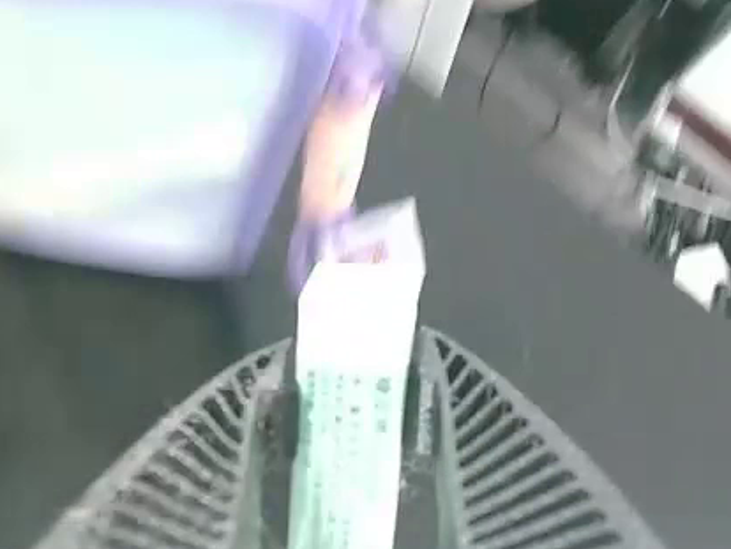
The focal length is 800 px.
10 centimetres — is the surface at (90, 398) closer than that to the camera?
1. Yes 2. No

2

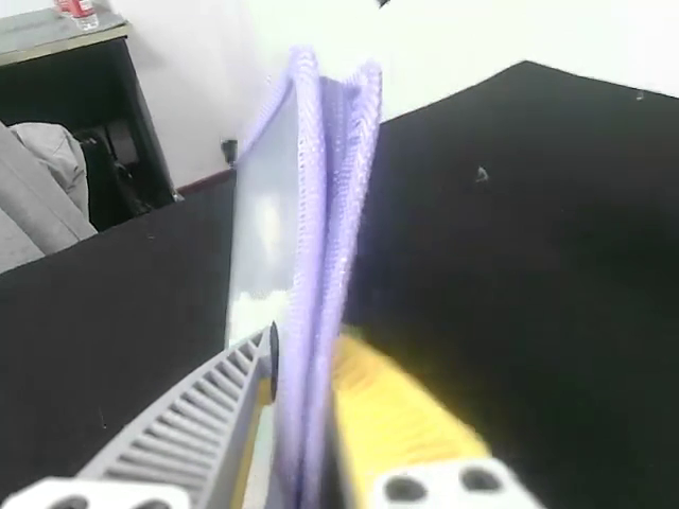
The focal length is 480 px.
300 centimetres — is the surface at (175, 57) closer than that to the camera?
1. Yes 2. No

1

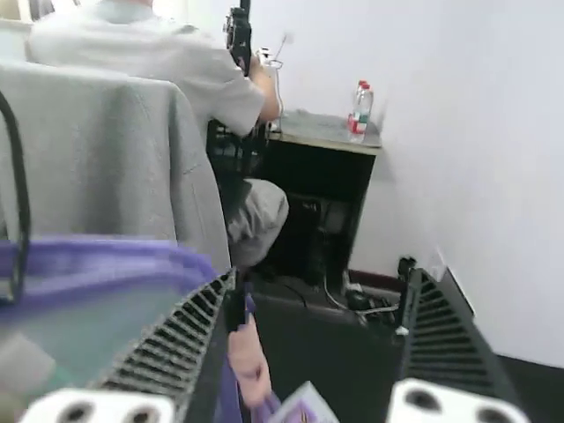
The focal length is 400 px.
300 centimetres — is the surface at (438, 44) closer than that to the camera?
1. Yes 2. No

1

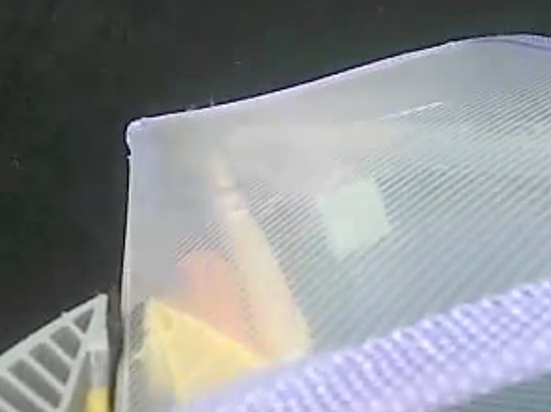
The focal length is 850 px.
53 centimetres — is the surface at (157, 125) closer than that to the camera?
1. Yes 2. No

1

